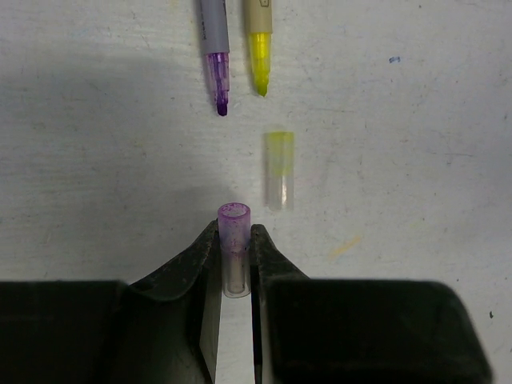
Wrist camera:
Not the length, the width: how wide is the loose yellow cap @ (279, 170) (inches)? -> 0.6
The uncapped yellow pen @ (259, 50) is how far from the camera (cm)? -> 13.3
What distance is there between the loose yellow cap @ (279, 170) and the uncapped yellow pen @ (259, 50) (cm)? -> 5.7
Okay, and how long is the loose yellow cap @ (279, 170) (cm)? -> 4.1
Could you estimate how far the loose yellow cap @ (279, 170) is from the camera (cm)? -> 16.1
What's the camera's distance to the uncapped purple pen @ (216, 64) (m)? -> 0.132
